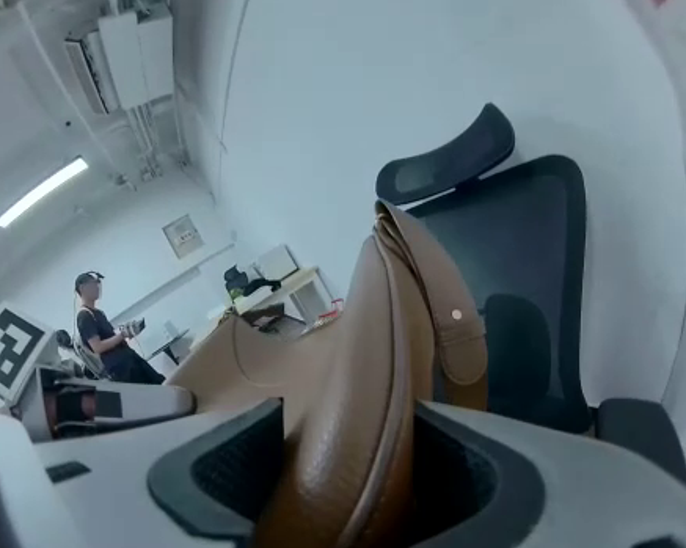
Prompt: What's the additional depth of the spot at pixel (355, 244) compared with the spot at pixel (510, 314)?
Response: 72.0 centimetres.

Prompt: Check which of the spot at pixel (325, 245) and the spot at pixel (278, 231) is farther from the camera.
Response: The spot at pixel (278, 231).

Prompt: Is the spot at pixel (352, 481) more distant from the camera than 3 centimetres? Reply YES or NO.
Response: YES.

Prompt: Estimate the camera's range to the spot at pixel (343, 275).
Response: 141.9 centimetres.

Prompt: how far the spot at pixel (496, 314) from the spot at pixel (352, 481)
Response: 49.9 centimetres.

